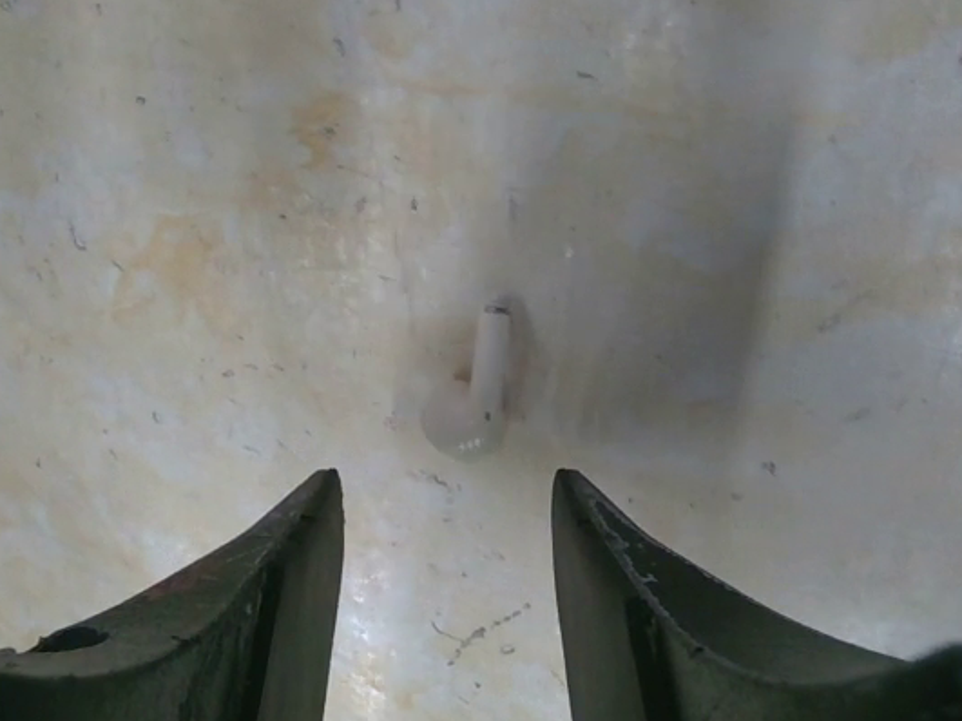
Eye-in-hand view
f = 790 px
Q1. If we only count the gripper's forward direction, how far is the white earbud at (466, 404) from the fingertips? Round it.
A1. 2cm

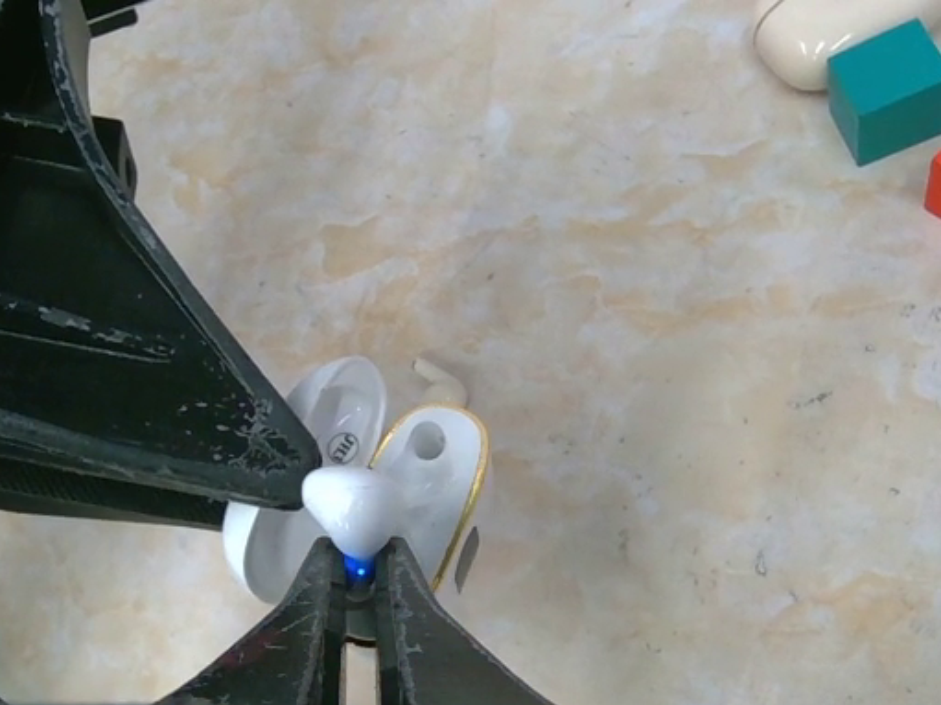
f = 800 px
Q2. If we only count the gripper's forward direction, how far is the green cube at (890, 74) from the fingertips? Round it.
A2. 15cm

